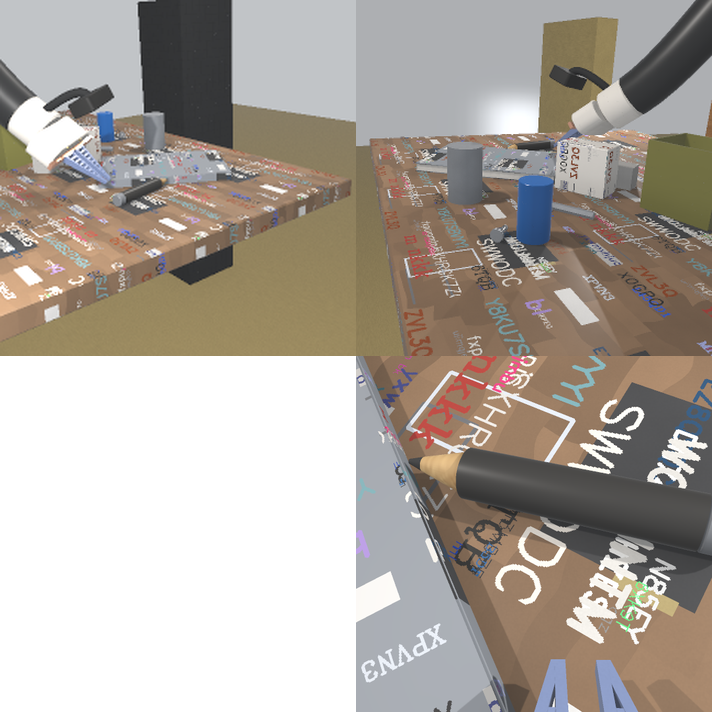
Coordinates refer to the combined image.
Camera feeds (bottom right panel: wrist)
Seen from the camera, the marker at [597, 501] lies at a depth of 13 cm.
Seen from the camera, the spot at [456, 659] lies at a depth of 12 cm.
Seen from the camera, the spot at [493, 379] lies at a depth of 17 cm.
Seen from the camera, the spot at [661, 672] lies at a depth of 12 cm.
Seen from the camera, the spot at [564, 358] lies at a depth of 17 cm.
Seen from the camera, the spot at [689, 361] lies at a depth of 16 cm.
